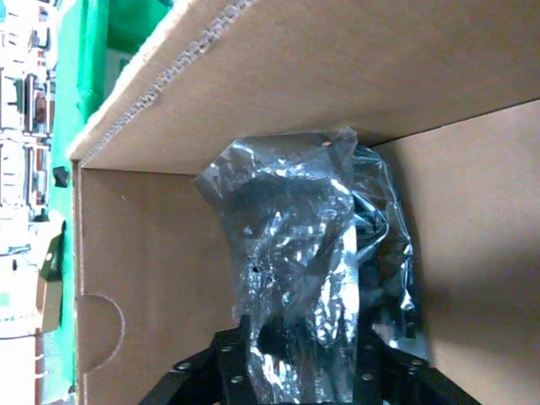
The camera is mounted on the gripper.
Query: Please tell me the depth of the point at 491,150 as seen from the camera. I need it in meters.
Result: It's 0.164 m away.
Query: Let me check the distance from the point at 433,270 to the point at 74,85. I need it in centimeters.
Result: About 106.7 cm, straight-line.
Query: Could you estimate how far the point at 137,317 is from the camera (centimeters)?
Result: Roughly 23.4 cm from the viewpoint.
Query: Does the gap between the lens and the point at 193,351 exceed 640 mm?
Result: No
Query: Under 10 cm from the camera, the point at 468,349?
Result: No
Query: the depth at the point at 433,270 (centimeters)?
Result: It's roughly 18.7 cm from the lens.
